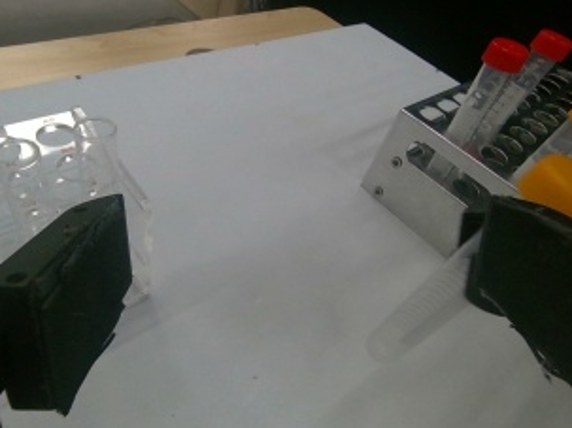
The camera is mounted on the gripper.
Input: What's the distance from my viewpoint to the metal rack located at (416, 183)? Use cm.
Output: 29.6 cm from the camera.
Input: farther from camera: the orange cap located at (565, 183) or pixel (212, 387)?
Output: Pixel (212, 387) is the more distant one.
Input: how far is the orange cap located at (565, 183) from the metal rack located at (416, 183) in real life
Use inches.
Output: Straight line: 7.3 in.
